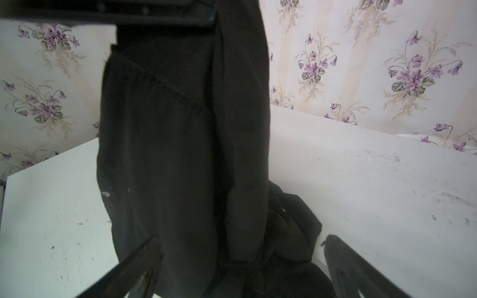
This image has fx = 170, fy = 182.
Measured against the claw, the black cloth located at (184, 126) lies left.
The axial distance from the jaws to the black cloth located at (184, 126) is 0.02 metres.
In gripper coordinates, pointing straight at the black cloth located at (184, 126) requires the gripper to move up.
